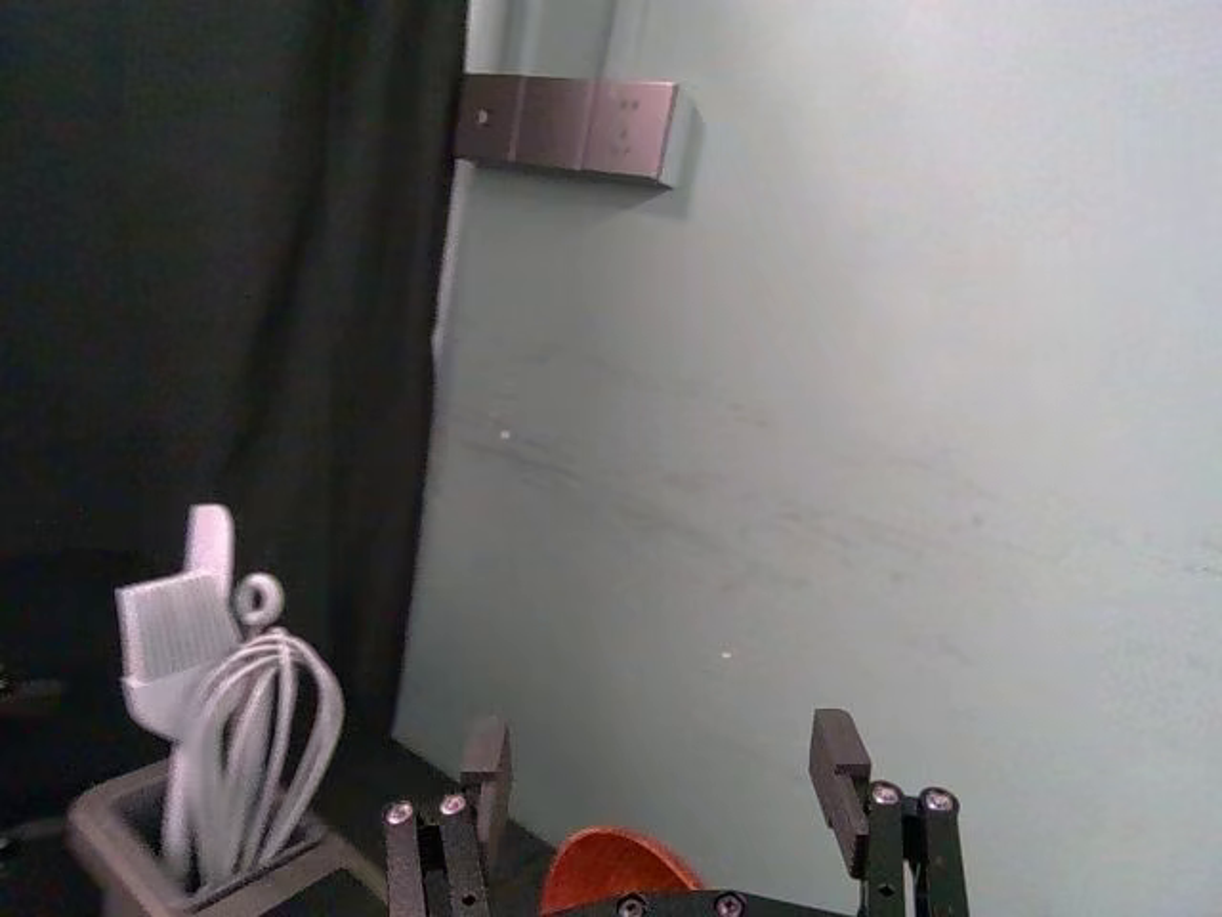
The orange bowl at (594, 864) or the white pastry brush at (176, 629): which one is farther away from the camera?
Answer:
the white pastry brush
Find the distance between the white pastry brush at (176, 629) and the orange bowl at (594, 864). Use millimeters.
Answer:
~158 millimeters
